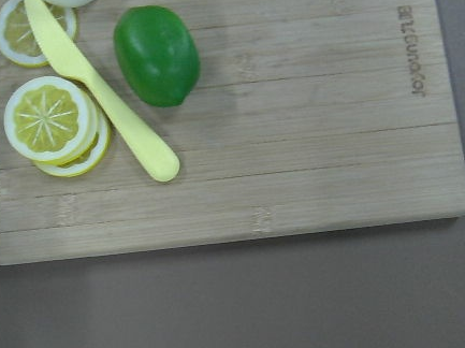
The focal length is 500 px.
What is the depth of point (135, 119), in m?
0.340
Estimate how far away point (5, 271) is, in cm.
35.2
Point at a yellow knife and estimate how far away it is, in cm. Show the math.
Pixel: (69, 62)
Edges: (26, 9), (172, 177)
Size in the image = √((172 - 26)² + (177 - 9)²) = 223 px
Real size ≈ 16.0 cm
Depth = focal length × real size / size in the image = 500 × 16.0 / 223 = 35.9 cm
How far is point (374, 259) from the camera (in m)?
0.350
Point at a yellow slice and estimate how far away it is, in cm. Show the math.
Pixel: (51, 117)
Edges: (4, 120), (96, 120)
Size in the image = 96 - 4 = 92 px
Real size ≈ 6.1 cm
Depth = focal length × real size / size in the image = 500 × 6.1 / 92 = 33.2 cm
